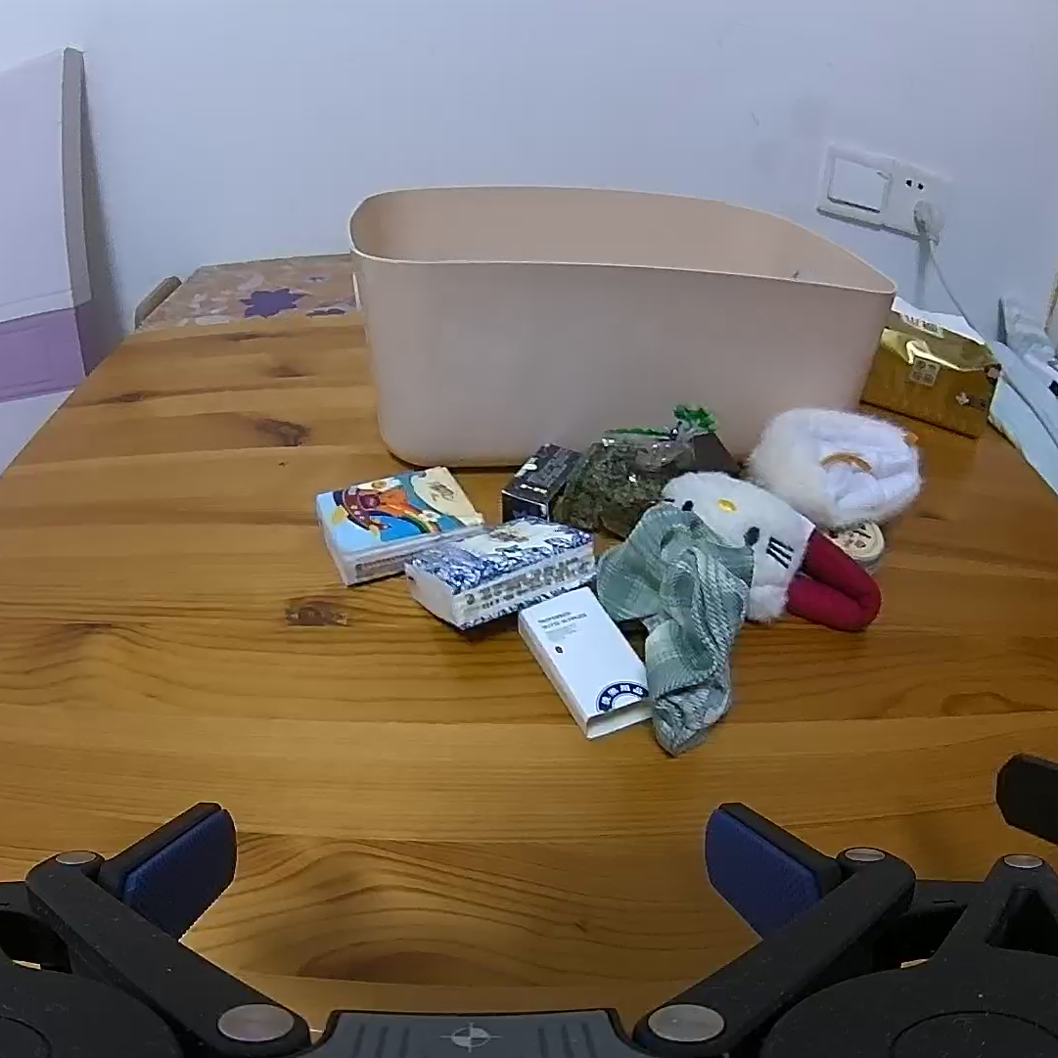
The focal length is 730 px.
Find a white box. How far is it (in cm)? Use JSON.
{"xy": [580, 663], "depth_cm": 26.3}
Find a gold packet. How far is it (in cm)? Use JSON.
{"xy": [932, 379], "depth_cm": 42.7}
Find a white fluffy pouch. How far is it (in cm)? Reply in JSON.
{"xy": [836, 466], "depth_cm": 31.0}
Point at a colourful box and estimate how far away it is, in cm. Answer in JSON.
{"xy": [397, 519], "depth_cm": 31.3}
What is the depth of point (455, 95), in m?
0.581
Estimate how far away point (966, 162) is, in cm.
57.0
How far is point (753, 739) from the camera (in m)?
0.257
